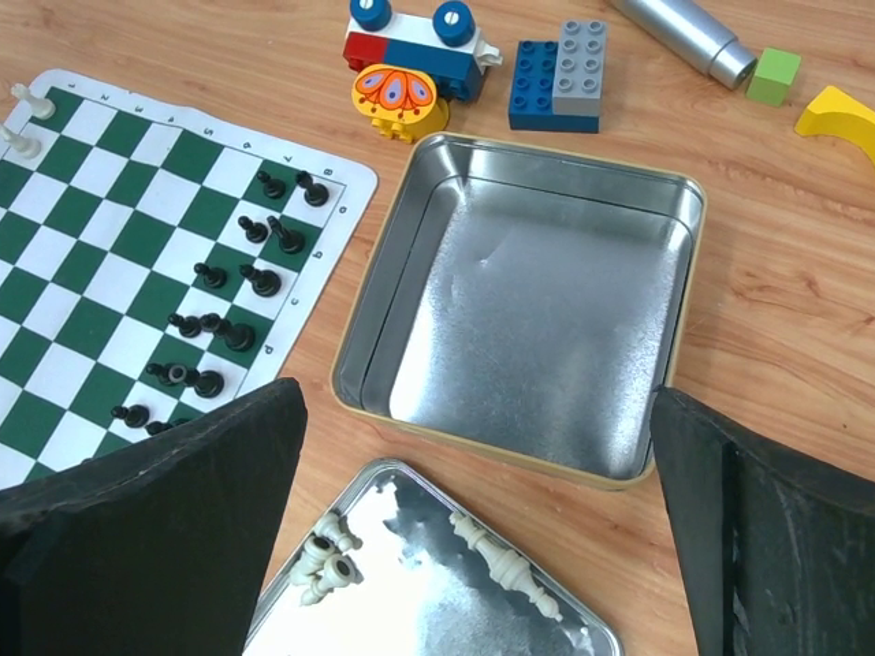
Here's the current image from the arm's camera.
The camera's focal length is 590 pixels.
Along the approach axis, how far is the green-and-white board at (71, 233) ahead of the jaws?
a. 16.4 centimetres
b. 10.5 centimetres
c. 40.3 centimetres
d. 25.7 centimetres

d

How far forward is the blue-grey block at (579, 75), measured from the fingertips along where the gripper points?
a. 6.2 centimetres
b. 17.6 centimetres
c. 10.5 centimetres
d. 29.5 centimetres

d

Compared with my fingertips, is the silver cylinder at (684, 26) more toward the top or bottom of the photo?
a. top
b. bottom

a

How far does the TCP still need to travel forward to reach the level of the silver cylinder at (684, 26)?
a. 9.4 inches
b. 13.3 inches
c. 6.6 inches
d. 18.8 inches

b

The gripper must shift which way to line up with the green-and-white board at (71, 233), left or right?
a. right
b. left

b

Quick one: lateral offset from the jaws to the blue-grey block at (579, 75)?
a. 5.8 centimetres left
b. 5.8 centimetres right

b

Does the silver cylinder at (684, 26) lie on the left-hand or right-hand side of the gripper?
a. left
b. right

b

